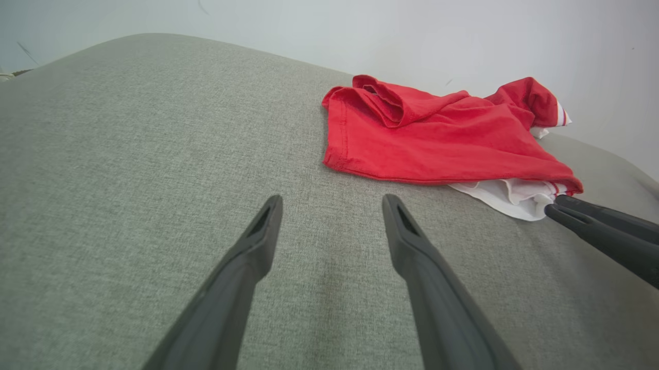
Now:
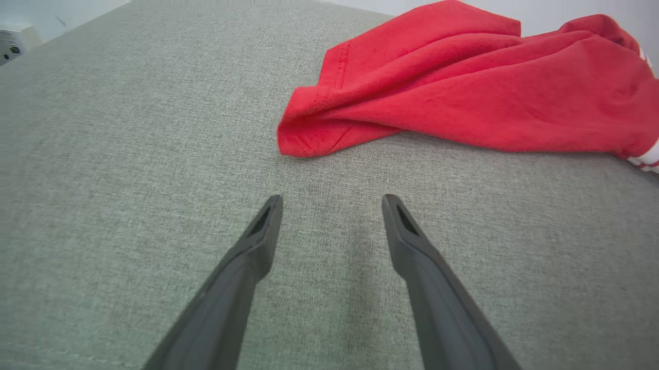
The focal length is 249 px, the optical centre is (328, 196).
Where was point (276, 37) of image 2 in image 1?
[231, 98]
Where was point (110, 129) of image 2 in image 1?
[51, 188]
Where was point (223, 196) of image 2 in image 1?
[155, 260]
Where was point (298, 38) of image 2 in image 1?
[252, 100]
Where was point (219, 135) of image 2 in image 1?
[159, 198]
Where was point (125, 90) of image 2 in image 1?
[72, 147]
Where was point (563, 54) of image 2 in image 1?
[482, 126]
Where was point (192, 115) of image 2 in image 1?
[136, 176]
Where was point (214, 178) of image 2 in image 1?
[149, 242]
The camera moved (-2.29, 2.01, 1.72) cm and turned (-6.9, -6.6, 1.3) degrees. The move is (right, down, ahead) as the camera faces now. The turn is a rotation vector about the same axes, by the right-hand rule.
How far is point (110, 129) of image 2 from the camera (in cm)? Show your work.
Match in image 1: (51, 188)
Lens distortion: too large to triangulate
Depth ≈ 13.9 cm
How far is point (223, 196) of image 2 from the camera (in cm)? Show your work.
Match in image 1: (155, 260)
Lens distortion: small
With the camera's turn undone = (155, 260) rotated by (6.9, 6.6, -1.3) degrees = (199, 229)
Parallax in y = 229 − 196 = 33 px
Pixels from centre = 229 − 196 = 33 px
Depth = (focal length × move down − pixels from centre × move ahead) / parallax = (249 × 2.01 − 33 × 1.72) / 33 = (500.49 − 56.76) / 33 = 443.73 / 33 = 13.4 cm
